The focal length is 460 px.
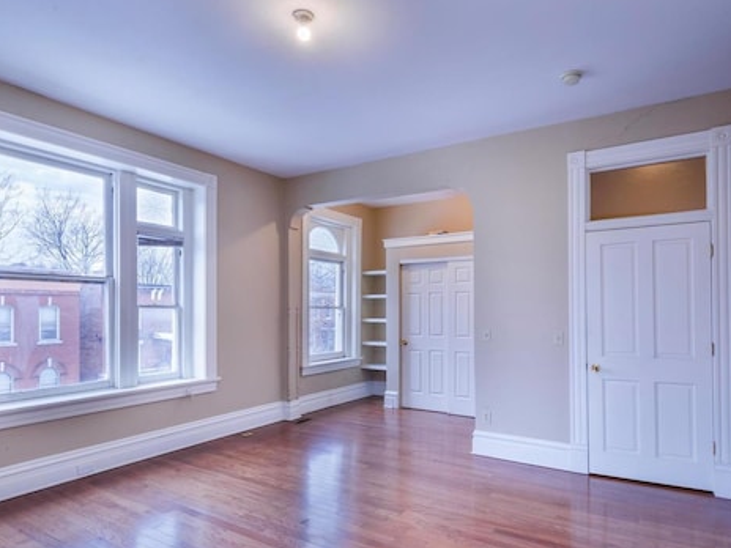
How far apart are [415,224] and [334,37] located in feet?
13.9

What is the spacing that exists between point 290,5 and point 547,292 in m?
2.84

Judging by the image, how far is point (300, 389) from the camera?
227 inches

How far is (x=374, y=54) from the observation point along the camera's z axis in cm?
290

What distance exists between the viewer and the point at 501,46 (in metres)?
2.78

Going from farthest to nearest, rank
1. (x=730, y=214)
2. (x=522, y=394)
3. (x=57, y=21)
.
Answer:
(x=522, y=394) → (x=730, y=214) → (x=57, y=21)

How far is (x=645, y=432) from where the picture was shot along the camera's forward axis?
11.2 feet

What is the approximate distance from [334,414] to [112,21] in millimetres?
4512

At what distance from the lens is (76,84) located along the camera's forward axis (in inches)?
134

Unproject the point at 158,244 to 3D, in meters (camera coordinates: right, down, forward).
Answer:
(-1.99, -0.27, 4.57)

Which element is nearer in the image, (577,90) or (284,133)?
(577,90)

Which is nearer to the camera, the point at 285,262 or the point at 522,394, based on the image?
the point at 522,394

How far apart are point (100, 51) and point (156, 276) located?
214 centimetres

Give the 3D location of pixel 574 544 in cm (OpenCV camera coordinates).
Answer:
(119, 154, 250)

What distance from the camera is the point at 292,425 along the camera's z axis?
5221 mm

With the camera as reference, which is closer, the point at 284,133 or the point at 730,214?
the point at 730,214

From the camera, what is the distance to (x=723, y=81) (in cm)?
311

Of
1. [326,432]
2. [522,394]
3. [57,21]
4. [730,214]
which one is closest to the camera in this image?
[57,21]

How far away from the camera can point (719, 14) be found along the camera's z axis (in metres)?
2.42

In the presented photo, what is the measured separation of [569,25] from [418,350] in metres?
4.47

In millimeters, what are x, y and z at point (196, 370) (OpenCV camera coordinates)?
(-1711, 995, 4727)

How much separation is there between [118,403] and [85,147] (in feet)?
6.97

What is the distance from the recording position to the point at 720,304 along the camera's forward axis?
316 cm
